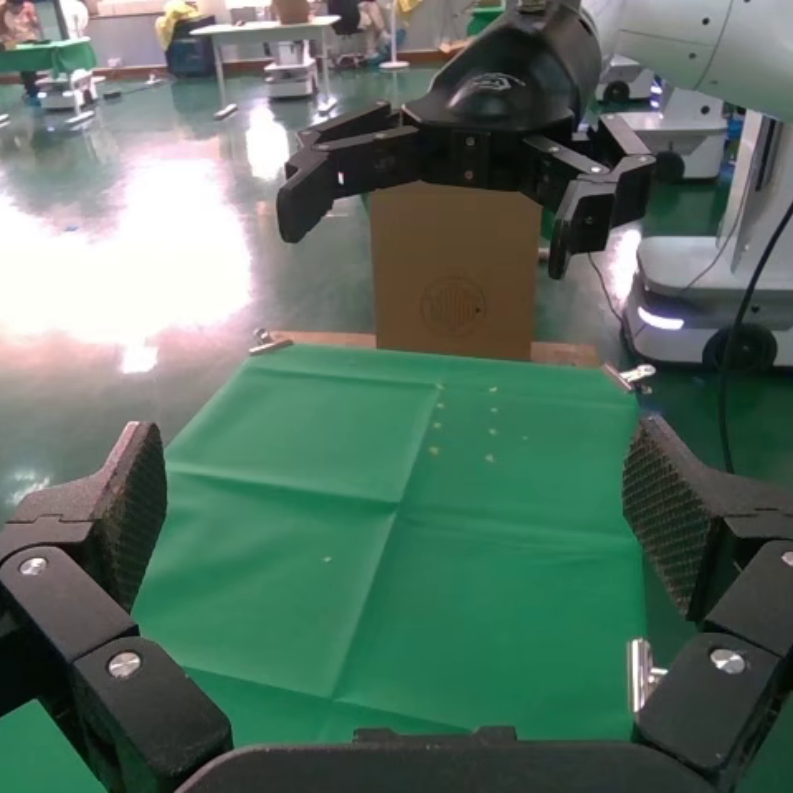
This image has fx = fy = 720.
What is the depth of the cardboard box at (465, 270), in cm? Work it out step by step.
Physical size ≈ 35.2 cm
Edges: (373, 263), (536, 276)
Size in pixels = √((536 - 373)² + (276 - 263)²) = 164 px
Depth = focal length · physical size / size in pixels = 720 · 35.2 / 164 = 154.5 cm
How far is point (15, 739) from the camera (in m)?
0.582
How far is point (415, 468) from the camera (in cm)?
84.7
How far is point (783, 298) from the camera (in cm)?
186.3
